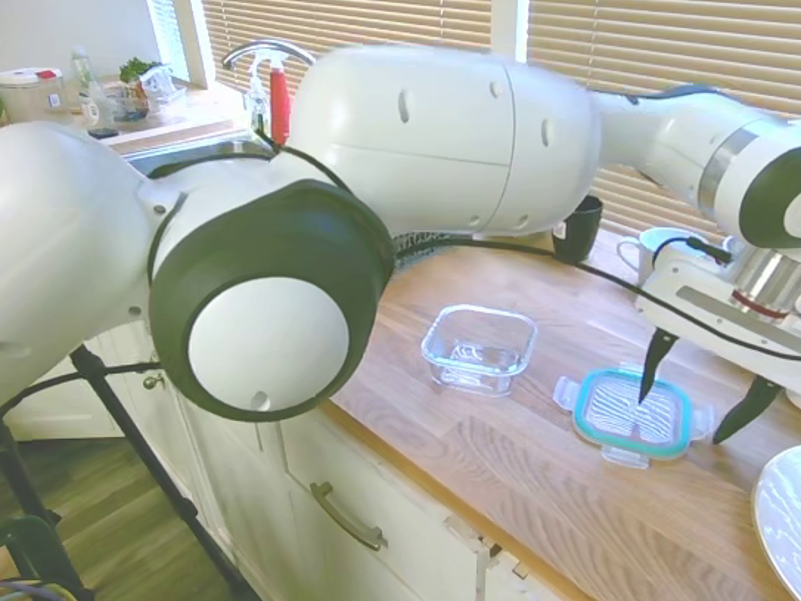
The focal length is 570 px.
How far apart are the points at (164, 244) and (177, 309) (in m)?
0.05
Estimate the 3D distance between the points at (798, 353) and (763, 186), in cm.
21.0
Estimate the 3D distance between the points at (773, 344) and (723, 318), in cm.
5.0
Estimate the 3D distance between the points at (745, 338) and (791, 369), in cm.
5.0
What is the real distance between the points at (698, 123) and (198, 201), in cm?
38.5
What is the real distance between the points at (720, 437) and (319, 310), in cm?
50.8
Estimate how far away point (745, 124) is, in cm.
44.0
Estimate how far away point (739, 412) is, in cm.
58.5
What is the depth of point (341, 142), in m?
0.29
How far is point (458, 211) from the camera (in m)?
0.33
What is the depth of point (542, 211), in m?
0.34
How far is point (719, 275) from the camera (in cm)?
54.3
